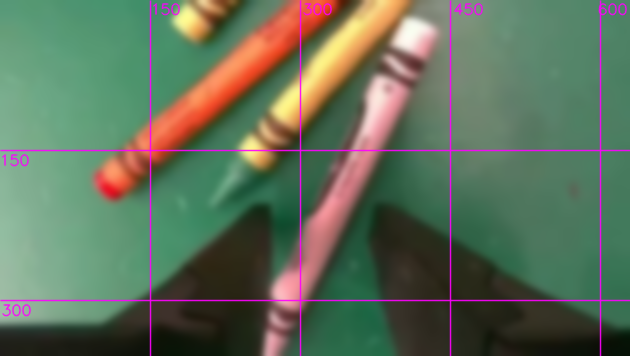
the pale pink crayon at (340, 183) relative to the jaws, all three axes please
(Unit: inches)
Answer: 0.1 inches to the right, then 0.5 inches up, then 0.1 inches back
